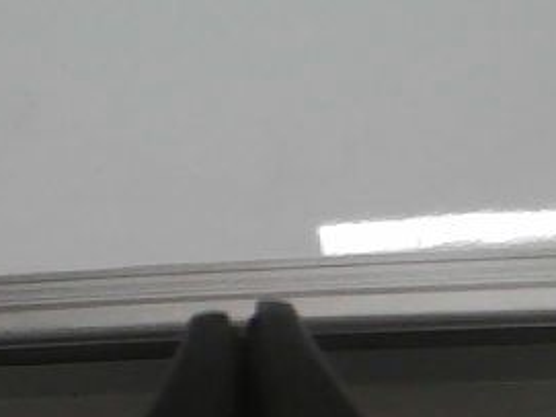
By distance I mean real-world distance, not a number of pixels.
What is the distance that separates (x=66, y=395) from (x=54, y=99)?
0.094 meters

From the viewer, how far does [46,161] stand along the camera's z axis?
1.000 ft

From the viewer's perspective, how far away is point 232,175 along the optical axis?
297mm

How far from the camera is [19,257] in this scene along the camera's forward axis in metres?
0.305

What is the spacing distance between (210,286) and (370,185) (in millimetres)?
55

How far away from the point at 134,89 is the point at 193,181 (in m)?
0.034

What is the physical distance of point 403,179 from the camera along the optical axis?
0.291m

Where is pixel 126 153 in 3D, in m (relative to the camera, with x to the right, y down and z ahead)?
(-0.046, -0.017, 0.301)

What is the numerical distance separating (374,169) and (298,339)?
0.190m

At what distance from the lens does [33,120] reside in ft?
1.003

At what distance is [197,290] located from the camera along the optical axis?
295 mm

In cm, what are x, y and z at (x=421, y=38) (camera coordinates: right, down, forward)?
(4.2, -5.0, 29.1)

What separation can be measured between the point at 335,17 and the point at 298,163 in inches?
1.76

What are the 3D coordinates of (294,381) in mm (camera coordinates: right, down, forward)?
(1, 16, 96)

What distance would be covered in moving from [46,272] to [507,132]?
5.58 inches

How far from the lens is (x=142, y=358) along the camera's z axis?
0.991 ft

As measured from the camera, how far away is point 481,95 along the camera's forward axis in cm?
28.8

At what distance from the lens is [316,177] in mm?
294
